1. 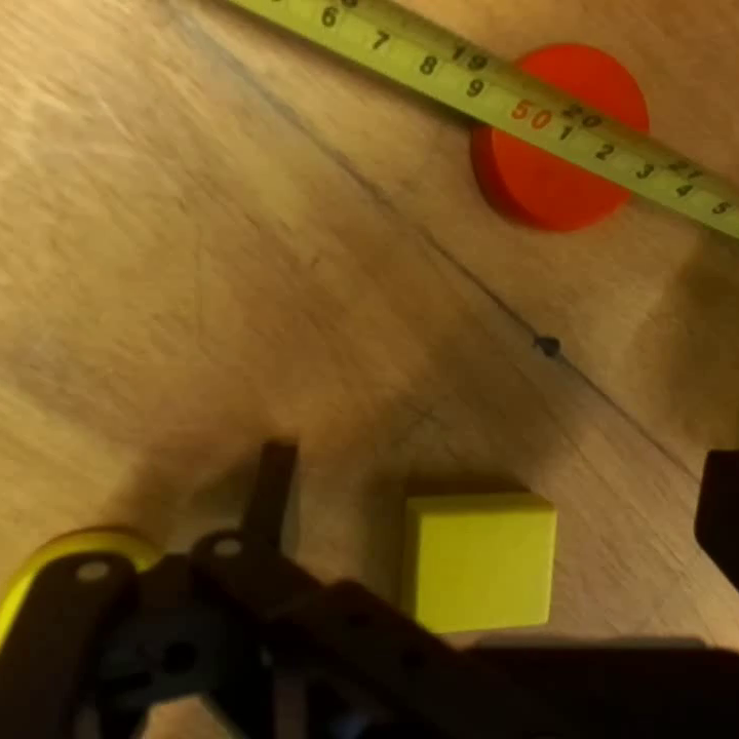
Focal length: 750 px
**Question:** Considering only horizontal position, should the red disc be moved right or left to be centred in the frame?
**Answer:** left

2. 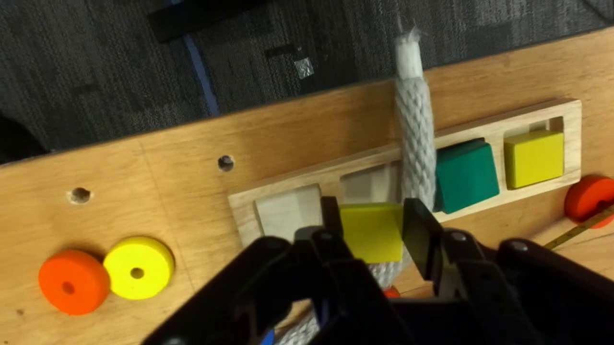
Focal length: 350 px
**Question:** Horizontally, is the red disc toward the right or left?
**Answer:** left

